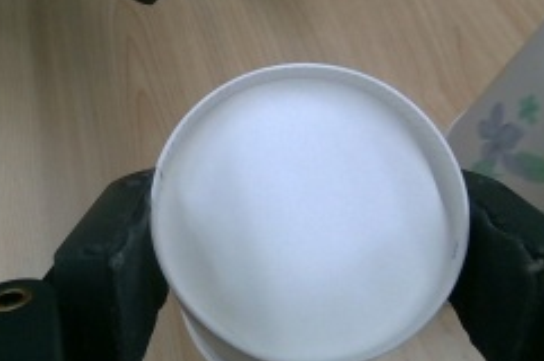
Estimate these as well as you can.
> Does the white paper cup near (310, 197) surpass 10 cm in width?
no
